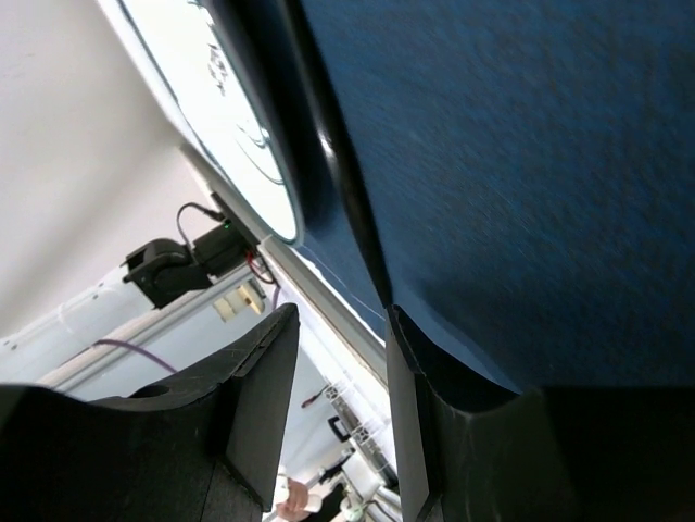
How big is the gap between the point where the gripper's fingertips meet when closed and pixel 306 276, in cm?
26.6

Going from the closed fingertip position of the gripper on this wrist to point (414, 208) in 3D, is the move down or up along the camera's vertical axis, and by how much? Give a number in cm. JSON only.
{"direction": "up", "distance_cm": 3.2}

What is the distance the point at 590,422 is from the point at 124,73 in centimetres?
80.8

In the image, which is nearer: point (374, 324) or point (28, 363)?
point (374, 324)

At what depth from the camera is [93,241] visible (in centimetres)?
77.4

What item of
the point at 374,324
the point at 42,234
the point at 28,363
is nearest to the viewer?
the point at 374,324

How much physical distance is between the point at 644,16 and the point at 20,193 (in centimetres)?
85.7

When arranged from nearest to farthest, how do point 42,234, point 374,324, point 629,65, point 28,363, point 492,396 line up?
point 629,65 → point 492,396 → point 374,324 → point 28,363 → point 42,234

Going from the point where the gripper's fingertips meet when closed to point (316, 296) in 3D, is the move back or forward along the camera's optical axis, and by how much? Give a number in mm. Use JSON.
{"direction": "forward", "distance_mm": 251}

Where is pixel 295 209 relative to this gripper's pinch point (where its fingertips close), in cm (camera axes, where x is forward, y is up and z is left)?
(1.1, 3.7, 1.7)

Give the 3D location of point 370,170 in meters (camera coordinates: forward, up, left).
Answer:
(0.124, 0.025, -0.004)

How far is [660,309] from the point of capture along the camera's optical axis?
6.3cm

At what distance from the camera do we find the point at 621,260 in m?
0.064

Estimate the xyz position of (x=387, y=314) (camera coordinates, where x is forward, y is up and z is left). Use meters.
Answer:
(0.132, -0.018, -0.009)

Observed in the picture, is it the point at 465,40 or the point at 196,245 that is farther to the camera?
the point at 196,245

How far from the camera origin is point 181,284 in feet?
1.776

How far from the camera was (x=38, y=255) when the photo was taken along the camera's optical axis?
733 mm

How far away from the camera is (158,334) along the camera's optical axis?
0.872 metres

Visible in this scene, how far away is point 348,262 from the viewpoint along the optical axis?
0.199 metres

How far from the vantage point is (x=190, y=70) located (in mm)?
234

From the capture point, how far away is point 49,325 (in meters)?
0.499

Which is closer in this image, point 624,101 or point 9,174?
point 624,101

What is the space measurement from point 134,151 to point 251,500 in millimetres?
782

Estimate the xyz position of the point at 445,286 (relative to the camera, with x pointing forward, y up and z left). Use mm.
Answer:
(126, -8, -26)

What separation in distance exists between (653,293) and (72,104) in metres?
0.808

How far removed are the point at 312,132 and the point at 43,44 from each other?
69.2 cm

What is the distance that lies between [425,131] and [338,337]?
0.968 ft
